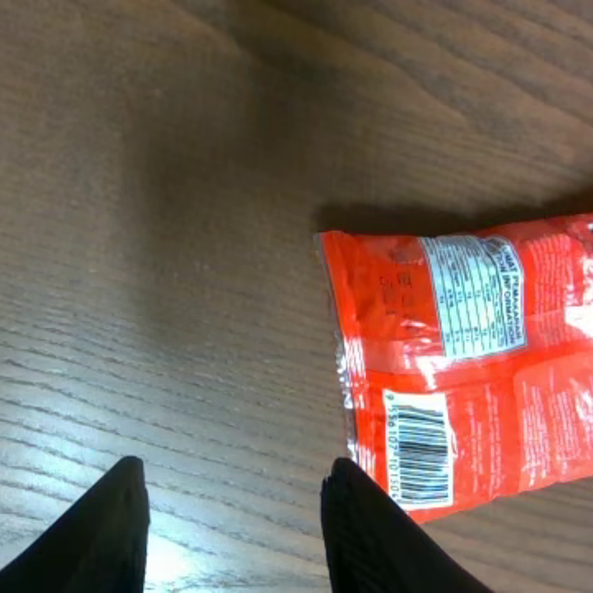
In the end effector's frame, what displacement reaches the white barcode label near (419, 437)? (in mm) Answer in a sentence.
The TCP reaches the white barcode label near (419, 437) after a tool-frame translation of 65mm right, 51mm down and 72mm forward.
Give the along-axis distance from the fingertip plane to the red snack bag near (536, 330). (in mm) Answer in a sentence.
In the pointing direction, the distance still to close between the jaws and the red snack bag is 86mm.
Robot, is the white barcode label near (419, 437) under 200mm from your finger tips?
yep
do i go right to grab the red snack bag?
yep
